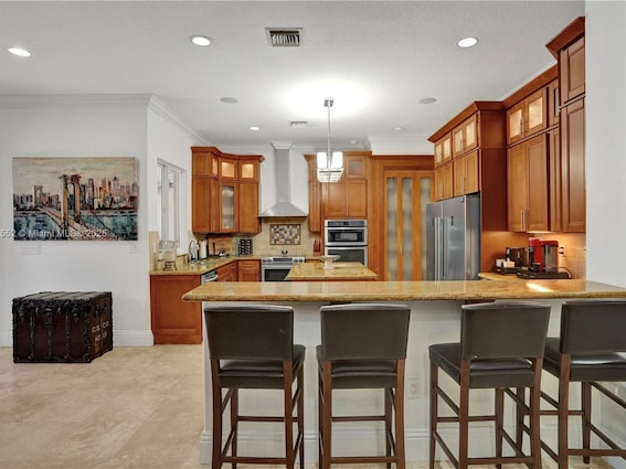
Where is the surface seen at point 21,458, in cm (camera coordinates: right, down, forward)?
(-171, 132, 232)

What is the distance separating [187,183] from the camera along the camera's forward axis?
5.90m

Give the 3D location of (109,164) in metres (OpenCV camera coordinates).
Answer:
(-2.29, -0.78, 4.44)

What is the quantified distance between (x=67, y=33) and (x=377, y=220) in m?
4.61

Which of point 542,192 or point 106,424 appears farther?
point 542,192

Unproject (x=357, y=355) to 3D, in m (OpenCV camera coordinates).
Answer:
(0.20, 0.55, 1.76)

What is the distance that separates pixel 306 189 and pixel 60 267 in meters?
3.77

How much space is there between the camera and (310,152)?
688cm

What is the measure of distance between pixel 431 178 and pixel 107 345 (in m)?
5.07

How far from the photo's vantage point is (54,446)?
8.04 feet

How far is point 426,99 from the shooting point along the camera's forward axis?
4441 mm

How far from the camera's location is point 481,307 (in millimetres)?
1687

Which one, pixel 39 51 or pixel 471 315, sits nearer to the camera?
pixel 471 315

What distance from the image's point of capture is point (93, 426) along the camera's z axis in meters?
2.69

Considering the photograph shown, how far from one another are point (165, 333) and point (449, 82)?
13.6 ft

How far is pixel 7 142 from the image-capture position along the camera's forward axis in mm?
4450

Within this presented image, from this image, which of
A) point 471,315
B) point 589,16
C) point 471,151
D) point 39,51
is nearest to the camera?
point 471,315

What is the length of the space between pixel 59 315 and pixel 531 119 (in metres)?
4.97

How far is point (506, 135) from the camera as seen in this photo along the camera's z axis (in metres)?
4.06

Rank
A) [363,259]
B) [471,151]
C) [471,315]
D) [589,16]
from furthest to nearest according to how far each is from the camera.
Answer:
[363,259] → [471,151] → [589,16] → [471,315]

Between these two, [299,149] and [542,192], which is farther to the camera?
[299,149]

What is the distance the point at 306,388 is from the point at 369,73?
9.37ft

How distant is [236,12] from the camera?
2.66 metres
